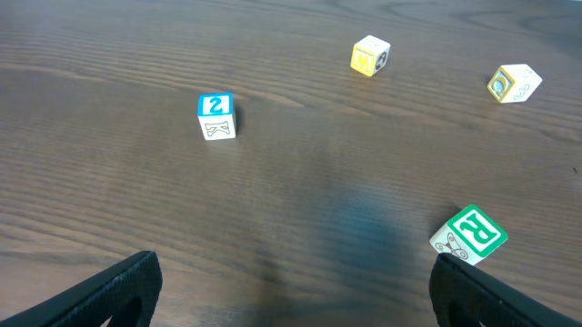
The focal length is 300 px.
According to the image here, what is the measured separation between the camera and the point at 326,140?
0.279 m

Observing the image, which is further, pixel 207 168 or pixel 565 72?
pixel 565 72

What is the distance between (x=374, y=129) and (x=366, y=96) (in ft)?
0.160

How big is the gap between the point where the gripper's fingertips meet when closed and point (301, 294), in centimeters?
11.3

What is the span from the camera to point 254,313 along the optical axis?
0.187 metres

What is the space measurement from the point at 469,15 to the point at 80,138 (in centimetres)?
53.4

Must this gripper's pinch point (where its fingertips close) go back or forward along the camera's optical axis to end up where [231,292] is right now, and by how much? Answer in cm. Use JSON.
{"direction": "forward", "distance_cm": 10.0}

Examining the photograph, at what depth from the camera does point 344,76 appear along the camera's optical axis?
1.113 ft

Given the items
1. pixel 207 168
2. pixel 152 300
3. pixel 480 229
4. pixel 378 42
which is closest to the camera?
pixel 152 300

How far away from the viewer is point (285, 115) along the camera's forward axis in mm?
298

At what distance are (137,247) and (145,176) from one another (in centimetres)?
6.3

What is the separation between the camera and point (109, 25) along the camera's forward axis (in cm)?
39.6

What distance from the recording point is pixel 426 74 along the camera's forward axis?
0.347 m

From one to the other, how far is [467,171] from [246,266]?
0.207 m

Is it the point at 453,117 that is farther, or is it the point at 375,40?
the point at 375,40

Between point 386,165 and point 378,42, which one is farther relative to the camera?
point 378,42

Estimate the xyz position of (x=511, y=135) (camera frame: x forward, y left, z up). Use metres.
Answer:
(0.290, -0.216, 0.028)

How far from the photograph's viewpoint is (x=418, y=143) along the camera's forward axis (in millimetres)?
280

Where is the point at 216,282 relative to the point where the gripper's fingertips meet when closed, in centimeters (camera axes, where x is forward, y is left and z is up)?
(10.3, 5.1, -4.6)

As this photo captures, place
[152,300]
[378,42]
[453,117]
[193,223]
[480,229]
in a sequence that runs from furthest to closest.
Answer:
[378,42] > [453,117] > [193,223] > [480,229] > [152,300]

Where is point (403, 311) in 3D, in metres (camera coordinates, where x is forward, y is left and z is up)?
(0.190, -0.071, -0.096)

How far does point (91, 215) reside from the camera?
22.6 cm

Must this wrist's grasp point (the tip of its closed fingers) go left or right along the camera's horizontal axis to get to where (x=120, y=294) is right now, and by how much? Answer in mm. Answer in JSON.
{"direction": "left", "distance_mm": 43}

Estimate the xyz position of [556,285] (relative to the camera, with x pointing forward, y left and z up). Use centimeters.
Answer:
(20.3, -18.2, -8.4)

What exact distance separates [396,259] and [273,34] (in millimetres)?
317

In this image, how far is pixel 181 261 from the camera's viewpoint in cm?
20.7

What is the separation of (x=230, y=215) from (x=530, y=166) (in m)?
0.270
